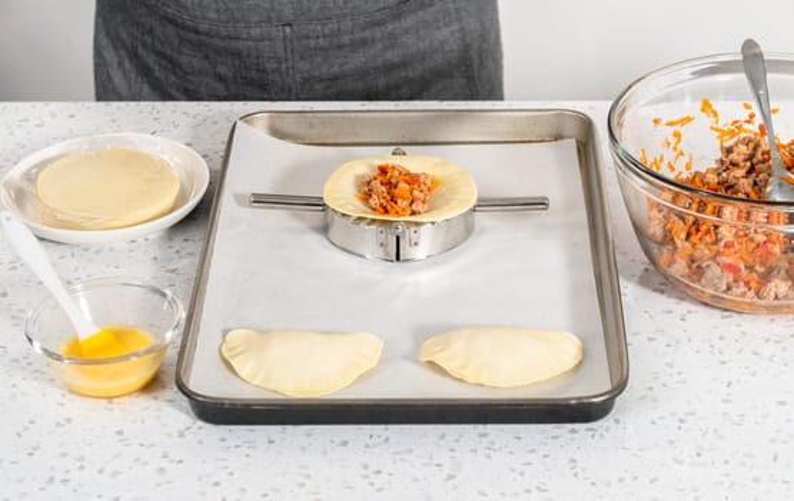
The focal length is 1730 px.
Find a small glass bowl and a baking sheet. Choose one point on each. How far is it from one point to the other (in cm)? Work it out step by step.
Small glass bowl: at (106, 314), depth ≈ 133.5 cm
Baking sheet: at (392, 292), depth ≈ 137.7 cm
Difference across the image ≈ 22.1 cm
Depth difference = 137.7 - 133.5 = 4.2 cm
Total distance = √(difference across the image² + depth difference²) = √(22.1² + 4.2²) = 22.5 cm
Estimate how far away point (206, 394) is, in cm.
126.4
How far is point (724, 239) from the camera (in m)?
1.327
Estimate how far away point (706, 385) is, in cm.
130.4
